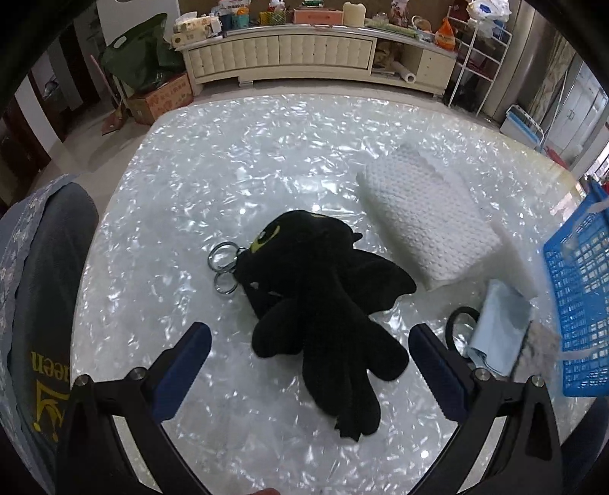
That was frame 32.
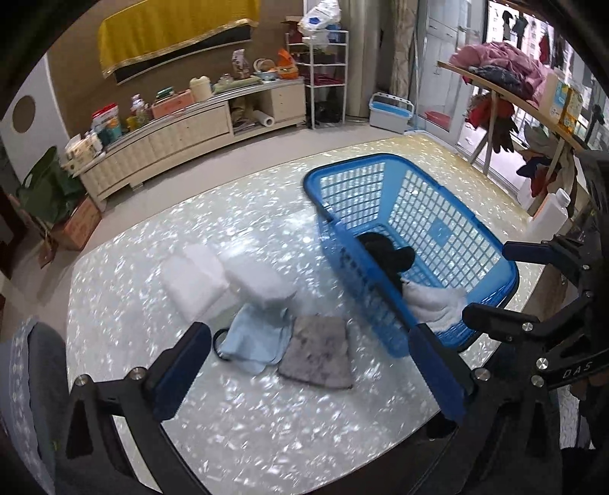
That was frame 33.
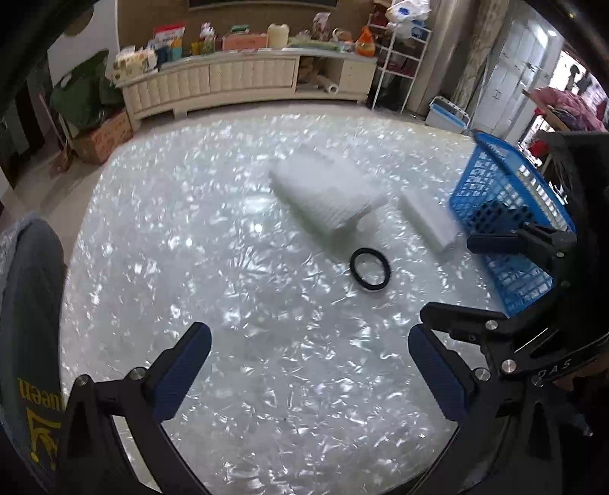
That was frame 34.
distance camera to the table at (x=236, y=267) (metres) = 0.22
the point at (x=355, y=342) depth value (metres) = 0.20
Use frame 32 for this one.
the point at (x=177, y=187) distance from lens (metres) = 0.22
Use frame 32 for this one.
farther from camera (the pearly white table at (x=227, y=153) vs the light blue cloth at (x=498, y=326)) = pearly white table
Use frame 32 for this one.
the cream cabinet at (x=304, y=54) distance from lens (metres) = 0.97
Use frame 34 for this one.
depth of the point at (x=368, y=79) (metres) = 1.32
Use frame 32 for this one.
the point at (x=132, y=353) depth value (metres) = 0.14
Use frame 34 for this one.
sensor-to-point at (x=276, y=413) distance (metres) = 0.16
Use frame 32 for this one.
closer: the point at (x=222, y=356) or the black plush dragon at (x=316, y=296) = black plush dragon at (x=316, y=296)
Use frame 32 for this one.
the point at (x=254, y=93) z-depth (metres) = 1.09
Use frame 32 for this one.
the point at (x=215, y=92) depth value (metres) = 1.11
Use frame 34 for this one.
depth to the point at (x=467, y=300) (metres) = 0.24
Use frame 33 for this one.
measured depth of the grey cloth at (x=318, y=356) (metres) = 0.27
